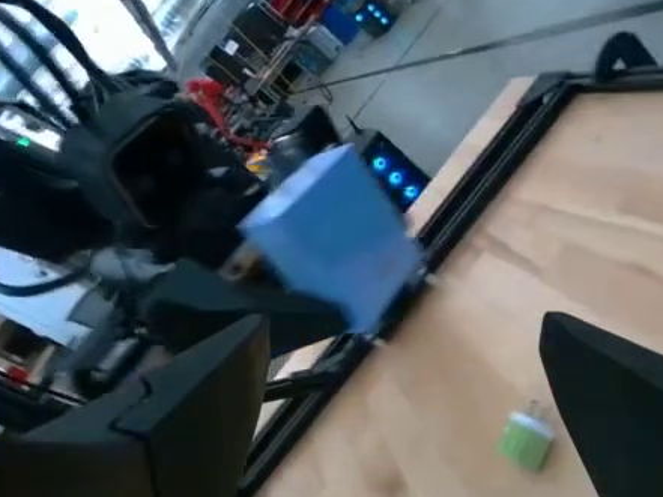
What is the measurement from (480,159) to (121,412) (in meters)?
0.665

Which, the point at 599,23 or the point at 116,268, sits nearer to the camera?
the point at 116,268

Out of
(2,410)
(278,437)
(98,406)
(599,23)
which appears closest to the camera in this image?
(98,406)

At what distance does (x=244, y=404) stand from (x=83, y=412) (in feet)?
0.102

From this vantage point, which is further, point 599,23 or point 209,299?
point 599,23

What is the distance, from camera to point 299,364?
31.12 inches

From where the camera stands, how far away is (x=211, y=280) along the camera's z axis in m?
0.200

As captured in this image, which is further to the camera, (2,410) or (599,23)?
(599,23)

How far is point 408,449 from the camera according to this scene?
488mm

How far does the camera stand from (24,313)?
3.926 metres

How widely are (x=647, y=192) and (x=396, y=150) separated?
2127mm

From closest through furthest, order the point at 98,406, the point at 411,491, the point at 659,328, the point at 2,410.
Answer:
the point at 98,406 → the point at 659,328 → the point at 411,491 → the point at 2,410

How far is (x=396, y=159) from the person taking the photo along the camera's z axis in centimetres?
250.2

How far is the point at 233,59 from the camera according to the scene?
17.960 feet

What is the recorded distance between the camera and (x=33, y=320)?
3949 millimetres

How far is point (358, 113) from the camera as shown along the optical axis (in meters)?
5.096

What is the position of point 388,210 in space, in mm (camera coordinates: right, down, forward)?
(23, -15, 189)

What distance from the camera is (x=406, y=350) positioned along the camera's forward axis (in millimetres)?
589

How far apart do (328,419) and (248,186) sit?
464 mm

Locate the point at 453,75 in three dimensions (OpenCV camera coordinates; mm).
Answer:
(908, -1285, 3570)

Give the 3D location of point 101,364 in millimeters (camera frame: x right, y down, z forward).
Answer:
(-92, 47, 202)

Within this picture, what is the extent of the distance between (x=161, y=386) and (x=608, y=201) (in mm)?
495

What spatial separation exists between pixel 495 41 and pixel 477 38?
1.166 feet
